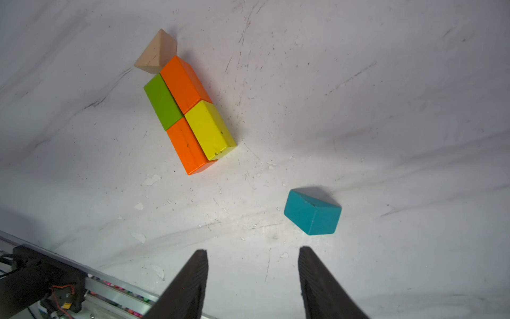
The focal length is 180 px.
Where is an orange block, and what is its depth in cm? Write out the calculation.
Position in the image: (186, 89)
Edges: (169, 61), (195, 104)
Span in the image = √((195 - 169)² + (104 - 61)²) = 50 px
Real span ≈ 5.9 cm
Distance = focal length · real span / span in the image = 180 · 5.9 / 50 = 21.2 cm
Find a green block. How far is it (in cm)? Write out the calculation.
Position in the image: (169, 113)
Edges: (150, 80), (174, 123)
Span in the image = √((174 - 150)² + (123 - 80)²) = 49 px
Real span ≈ 6.0 cm
Distance = focal length · real span / span in the image = 180 · 6.0 / 49 = 22.0 cm
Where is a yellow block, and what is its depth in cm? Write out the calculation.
Position in the image: (216, 142)
Edges: (195, 105), (223, 155)
Span in the image = √((223 - 195)² + (155 - 105)²) = 57 px
Real span ≈ 6.3 cm
Distance = focal length · real span / span in the image = 180 · 6.3 / 57 = 19.9 cm
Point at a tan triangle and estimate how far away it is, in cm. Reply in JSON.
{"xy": [160, 51], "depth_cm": 21.7}
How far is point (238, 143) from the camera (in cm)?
22.7
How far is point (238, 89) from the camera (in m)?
0.223
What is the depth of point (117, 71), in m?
0.274
